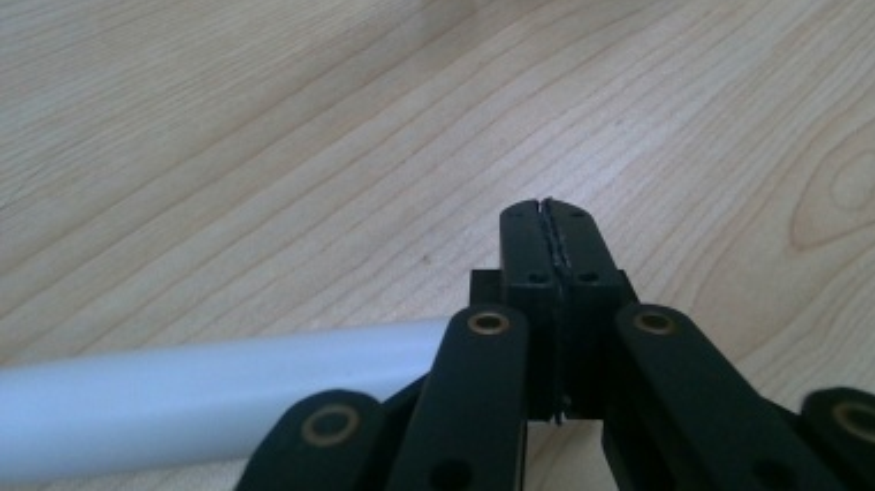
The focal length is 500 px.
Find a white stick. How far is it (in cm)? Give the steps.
Position in the image: (164, 406)
Edge pixels: (216, 344), (229, 456)
Size in the image = √((229 − 216)² + (456 − 344)²) = 113 px
Real size ≈ 2.3 cm
Depth = focal length × real size / size in the image = 500 × 2.3 / 113 = 10.2 cm
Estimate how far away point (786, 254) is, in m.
0.137
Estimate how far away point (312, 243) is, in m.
0.134
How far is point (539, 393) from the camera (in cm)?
8.0
